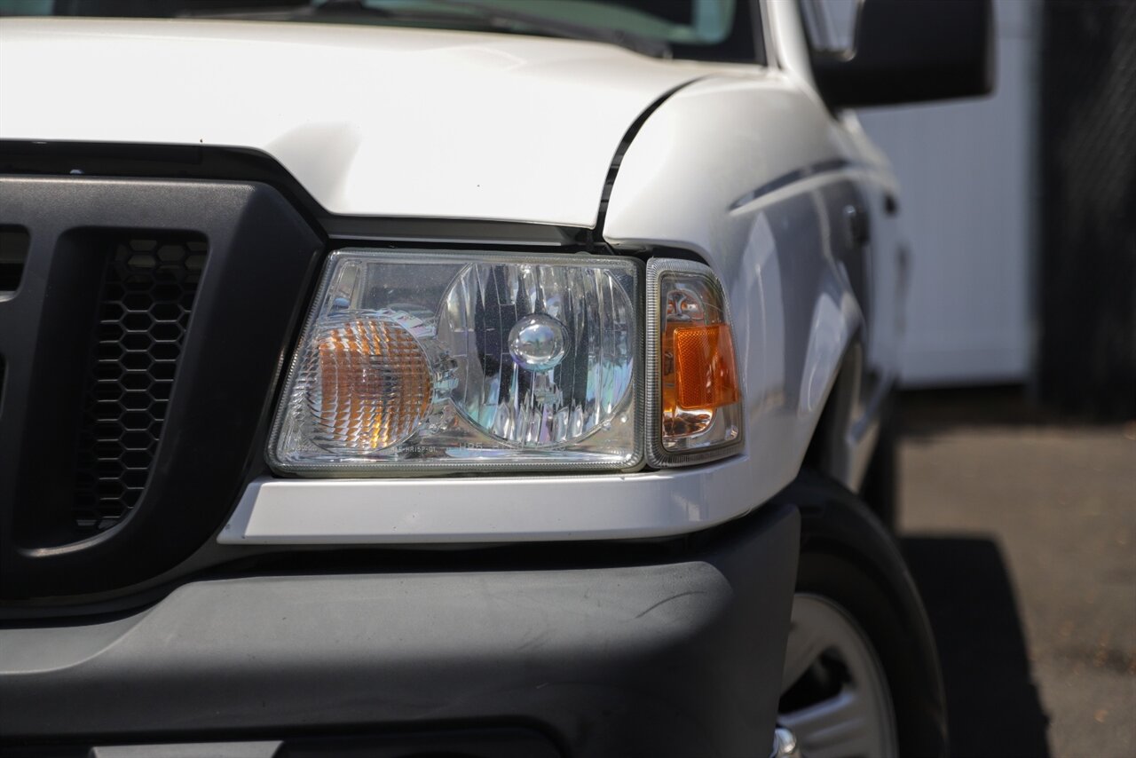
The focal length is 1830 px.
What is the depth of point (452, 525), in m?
1.51
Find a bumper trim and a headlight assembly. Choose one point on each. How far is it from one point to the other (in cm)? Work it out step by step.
Bumper trim: pixel (490, 506), depth ≈ 152.1 cm
Headlight assembly: pixel (507, 366), depth ≈ 155.9 cm
Offset across the image ≈ 11.7 cm
Depth offset = 155.9 - 152.1 = 3.8 cm
Total distance = sqrt(offset across the image^2 + depth offset^2) = sqrt(11.7^2 + 3.8^2) = 12.3 cm
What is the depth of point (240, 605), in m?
1.49
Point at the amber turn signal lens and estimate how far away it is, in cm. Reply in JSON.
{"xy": [690, 365], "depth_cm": 156.5}
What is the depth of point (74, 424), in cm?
152.8
